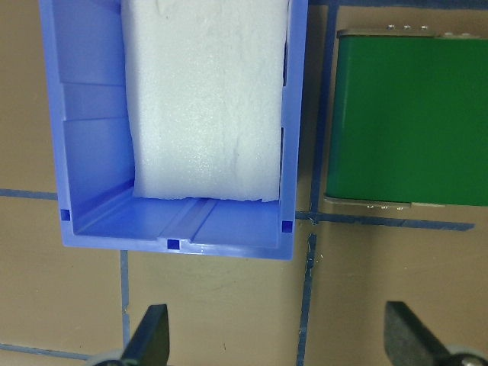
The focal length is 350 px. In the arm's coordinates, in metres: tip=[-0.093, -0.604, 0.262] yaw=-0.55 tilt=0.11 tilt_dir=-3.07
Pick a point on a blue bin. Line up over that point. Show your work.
Blue bin: pixel (101, 213)
Where the gripper would land: (277, 225)
Offset right in the image ≈ -0.174 m
Offset up in the image ≈ -0.003 m
Image right, in the arm's axes = (cos(yaw), sin(yaw)) = (cos(-0.55), sin(-0.55)) = (0.853, -0.523)
Image up, in the arm's axes = (-sin(yaw), cos(yaw)) = (0.523, 0.853)
Move = offset right × image right + offset up × image up = -0.174 × (0.853, -0.523) + (-0.003) × (0.523, 0.853) = (-0.150, 0.088) m
Goal = tip + move = (-0.093, -0.604) + (-0.150, 0.088) = (-0.243, -0.516) m
Distance to move = √((-0.150)² + 0.088²) = 0.174 m
Lined up to begin with (within 0.02 m)? 0.174 ≥ 0.02, so no
